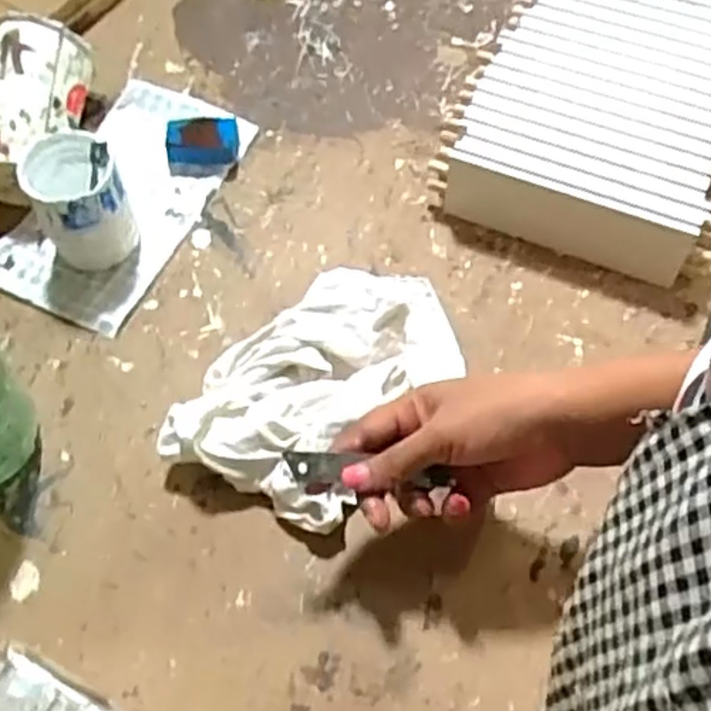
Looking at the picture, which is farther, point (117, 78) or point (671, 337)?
point (117, 78)

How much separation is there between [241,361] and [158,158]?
0.218m

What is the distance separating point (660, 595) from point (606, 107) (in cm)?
43.7

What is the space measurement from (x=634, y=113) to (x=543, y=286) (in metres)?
0.144

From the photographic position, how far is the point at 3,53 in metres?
0.652

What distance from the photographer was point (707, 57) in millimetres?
644

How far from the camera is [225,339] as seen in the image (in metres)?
0.613

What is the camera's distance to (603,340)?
23.62 inches

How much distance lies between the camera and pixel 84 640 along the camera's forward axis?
0.507 m

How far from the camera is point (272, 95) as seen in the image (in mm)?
736

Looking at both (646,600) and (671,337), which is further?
(671,337)

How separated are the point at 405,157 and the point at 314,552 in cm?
34.1

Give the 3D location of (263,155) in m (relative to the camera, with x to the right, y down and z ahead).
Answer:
(-0.078, -0.170, 0.710)

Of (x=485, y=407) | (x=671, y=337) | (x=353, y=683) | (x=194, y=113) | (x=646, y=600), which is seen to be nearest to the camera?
(x=646, y=600)

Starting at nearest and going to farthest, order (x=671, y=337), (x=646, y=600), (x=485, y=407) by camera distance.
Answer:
1. (x=646, y=600)
2. (x=485, y=407)
3. (x=671, y=337)

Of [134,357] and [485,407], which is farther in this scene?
[134,357]

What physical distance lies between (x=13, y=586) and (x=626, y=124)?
528mm

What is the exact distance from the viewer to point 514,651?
48.9 centimetres

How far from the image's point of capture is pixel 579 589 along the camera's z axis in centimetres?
35.8

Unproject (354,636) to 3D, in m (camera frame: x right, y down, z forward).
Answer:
(0.000, 0.169, 0.501)

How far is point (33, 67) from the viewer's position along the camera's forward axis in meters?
0.654

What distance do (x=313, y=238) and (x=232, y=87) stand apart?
0.195m

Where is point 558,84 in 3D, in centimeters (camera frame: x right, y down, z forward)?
(15.3, -20.5, 63.6)
